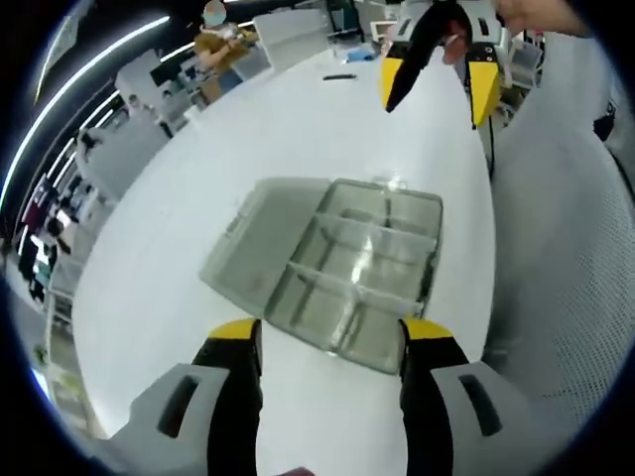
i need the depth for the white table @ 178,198 about 38.8 cm
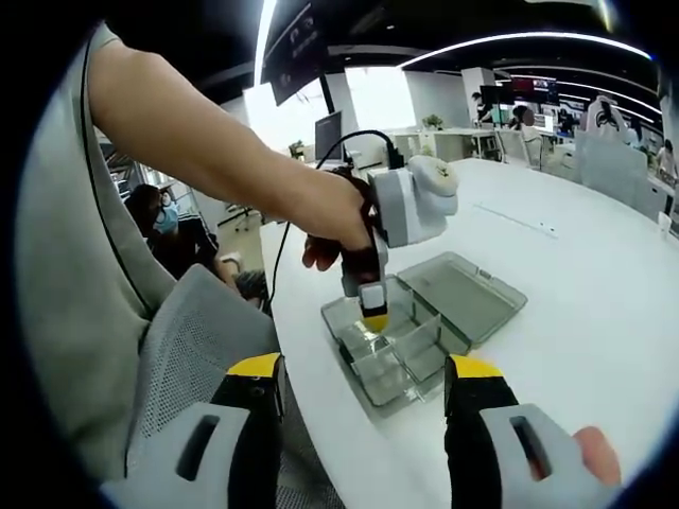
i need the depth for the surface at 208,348 about 22.3 cm
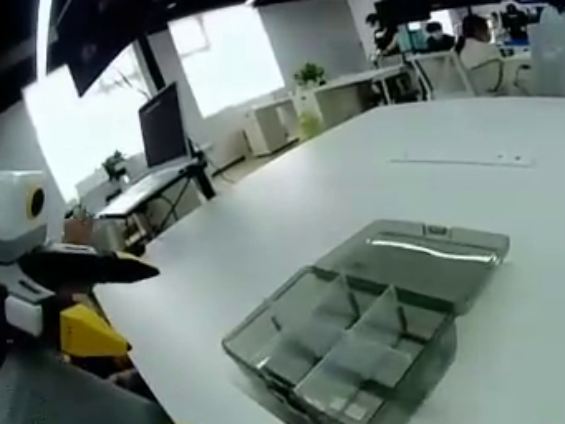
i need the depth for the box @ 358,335 about 23.1 cm
